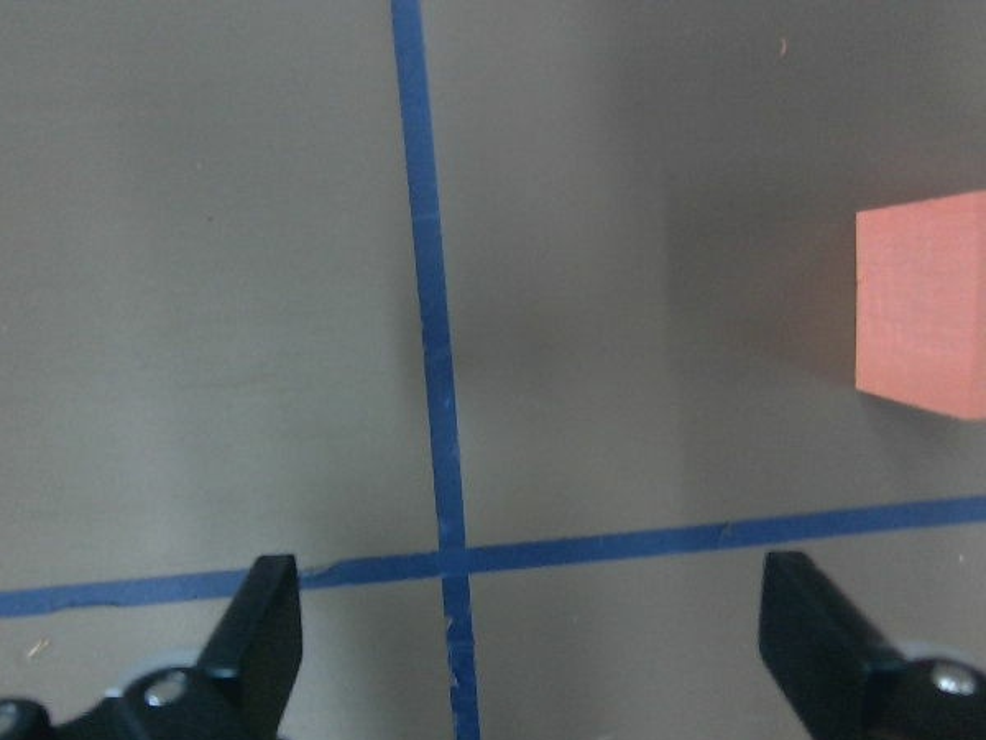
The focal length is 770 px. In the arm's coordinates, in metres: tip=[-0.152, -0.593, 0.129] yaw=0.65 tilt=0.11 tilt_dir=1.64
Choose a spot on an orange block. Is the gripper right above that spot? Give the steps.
Orange block: at (922, 250)
Where the gripper would land: (494, 462)
Error right in the picture ≈ 0.129 m
Error up in the picture ≈ 0.071 m
Picture right, in the arm's axes = (cos(yaw), sin(yaw)) = (cos(0.65), sin(0.65)) = (0.796, 0.605)
Picture up, in the arm's axes = (-sin(yaw), cos(yaw)) = (-0.605, 0.796)
Move = error right · picture right + error up · picture up = 0.129 · (0.796, 0.605) + 0.071 · (-0.605, 0.796) = (0.060, 0.135) m
Goal = tip + move = (-0.152, -0.593) + (0.060, 0.135) = (-0.092, -0.458) m
Length of the move = √(0.060² + 0.135²) = 0.148 m
Lined up (within 0.02 m)? 0.148 ≥ 0.02, so no
